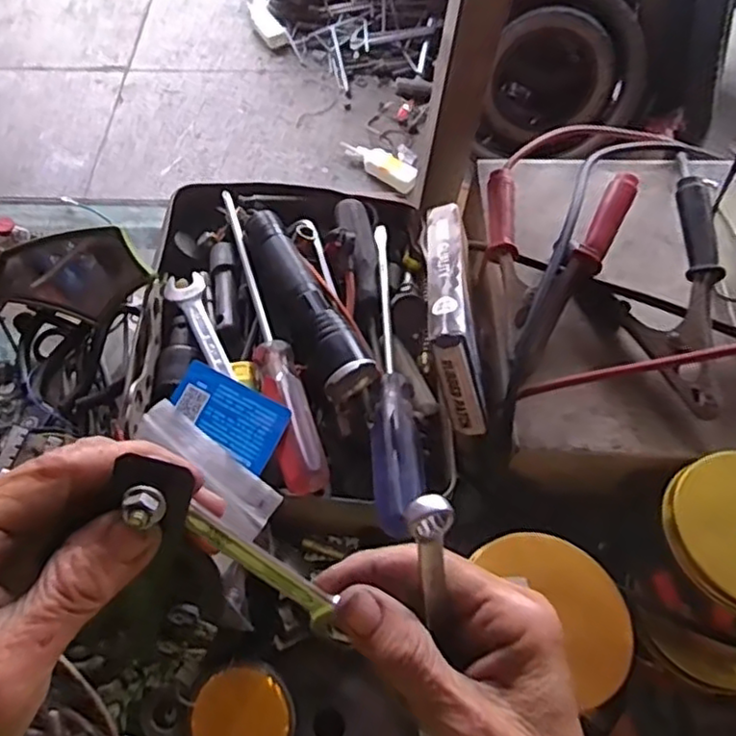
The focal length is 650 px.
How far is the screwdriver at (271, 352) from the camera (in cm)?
40.9
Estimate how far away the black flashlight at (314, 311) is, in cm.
41.9
